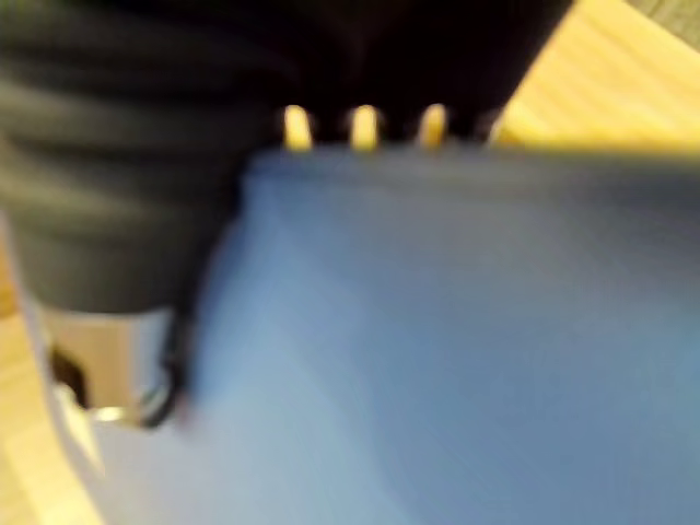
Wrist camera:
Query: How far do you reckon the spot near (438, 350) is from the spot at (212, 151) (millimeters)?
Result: 61 mm.
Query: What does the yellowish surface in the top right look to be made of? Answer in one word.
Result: Wood
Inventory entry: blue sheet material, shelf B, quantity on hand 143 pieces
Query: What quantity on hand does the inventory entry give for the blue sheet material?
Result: The entry gives a quantity of 143 pieces.
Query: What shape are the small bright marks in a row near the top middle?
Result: Short, narrow upright strips
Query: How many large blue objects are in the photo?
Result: There is one large blue object.
